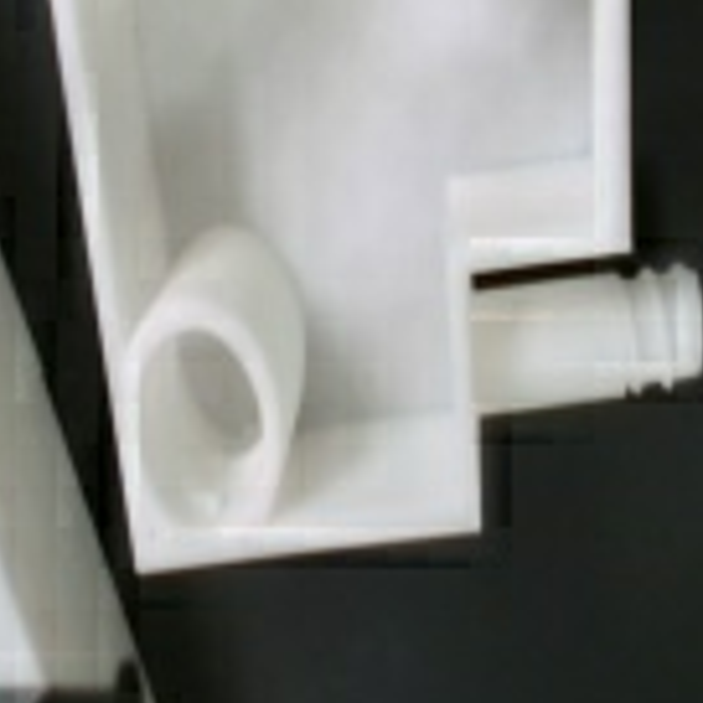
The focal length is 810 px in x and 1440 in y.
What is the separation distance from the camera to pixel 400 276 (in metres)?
0.184

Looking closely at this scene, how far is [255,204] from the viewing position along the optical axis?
0.185m

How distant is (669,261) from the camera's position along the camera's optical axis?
17.5cm

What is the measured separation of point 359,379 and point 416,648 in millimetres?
44

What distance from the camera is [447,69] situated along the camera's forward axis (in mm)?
172

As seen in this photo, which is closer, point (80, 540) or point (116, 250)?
point (116, 250)

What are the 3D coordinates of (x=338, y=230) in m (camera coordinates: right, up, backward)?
(-0.003, 0.015, -0.183)

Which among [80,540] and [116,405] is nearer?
[116,405]

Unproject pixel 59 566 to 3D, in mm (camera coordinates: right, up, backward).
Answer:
(-65, -27, -194)

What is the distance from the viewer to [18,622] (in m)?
0.181

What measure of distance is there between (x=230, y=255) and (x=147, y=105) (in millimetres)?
27

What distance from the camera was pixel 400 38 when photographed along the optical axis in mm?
172

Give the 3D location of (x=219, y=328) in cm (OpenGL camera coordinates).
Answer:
(-2.6, 0.3, -16.4)

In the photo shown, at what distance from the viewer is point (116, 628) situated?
209 millimetres

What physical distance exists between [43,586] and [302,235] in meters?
0.071

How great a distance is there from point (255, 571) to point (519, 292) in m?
0.080

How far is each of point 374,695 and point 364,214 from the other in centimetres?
7.3

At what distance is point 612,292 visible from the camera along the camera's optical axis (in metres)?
0.164

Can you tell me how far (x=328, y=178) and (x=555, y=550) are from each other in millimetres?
75

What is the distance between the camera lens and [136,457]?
17.0cm

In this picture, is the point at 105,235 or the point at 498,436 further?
the point at 498,436
